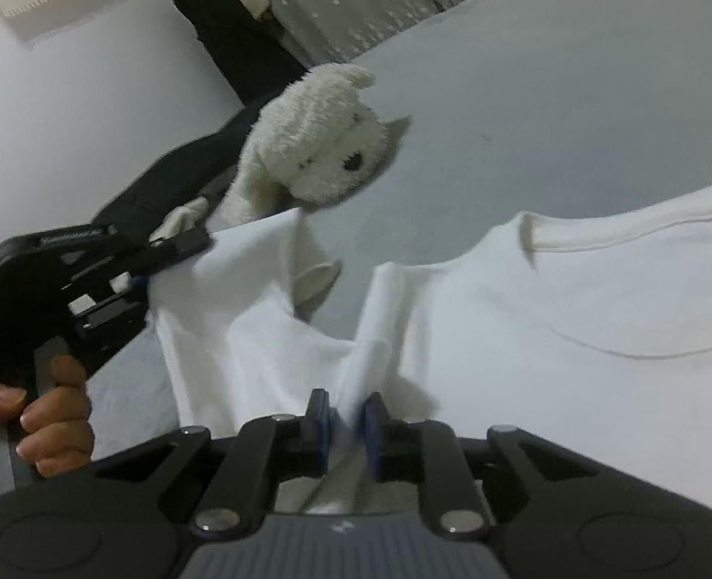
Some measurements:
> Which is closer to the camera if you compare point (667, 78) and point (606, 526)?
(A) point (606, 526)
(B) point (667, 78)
(A)
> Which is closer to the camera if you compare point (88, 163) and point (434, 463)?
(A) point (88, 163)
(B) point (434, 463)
(B)
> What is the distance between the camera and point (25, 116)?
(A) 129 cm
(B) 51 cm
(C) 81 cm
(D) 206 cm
(A)
